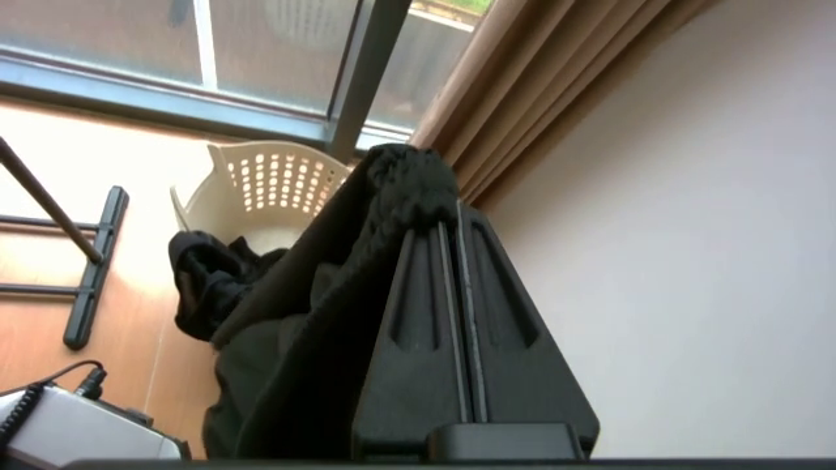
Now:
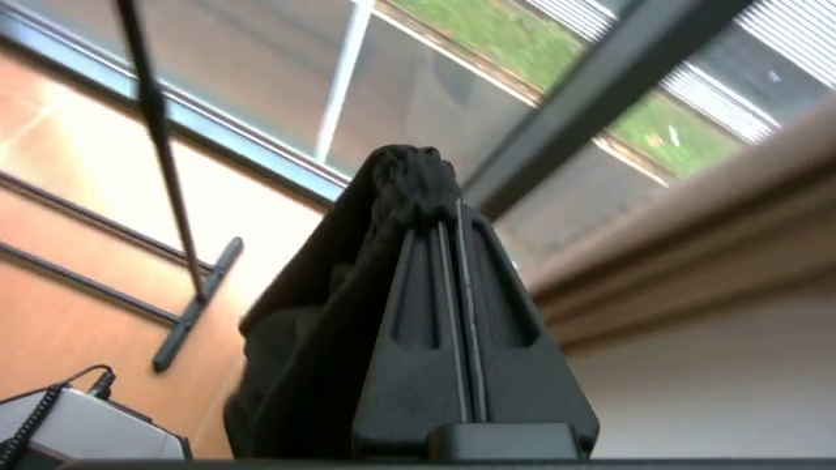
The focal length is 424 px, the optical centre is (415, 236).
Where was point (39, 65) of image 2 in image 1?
out of view
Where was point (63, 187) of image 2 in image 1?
out of view
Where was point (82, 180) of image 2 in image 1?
out of view
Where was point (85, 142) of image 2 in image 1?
out of view
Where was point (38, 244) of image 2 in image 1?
out of view
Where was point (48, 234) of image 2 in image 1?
out of view
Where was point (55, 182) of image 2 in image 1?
out of view
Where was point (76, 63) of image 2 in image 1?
out of view
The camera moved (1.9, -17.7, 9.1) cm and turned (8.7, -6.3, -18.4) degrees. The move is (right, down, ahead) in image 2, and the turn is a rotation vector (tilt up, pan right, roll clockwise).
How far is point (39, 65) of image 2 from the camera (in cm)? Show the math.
Match in image 1: out of view, so can't triangulate
Depth by eye ≈ 126.0 cm
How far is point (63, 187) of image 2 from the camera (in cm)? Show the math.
Match in image 1: out of view, so can't triangulate
Depth by eye ≈ 114.8 cm
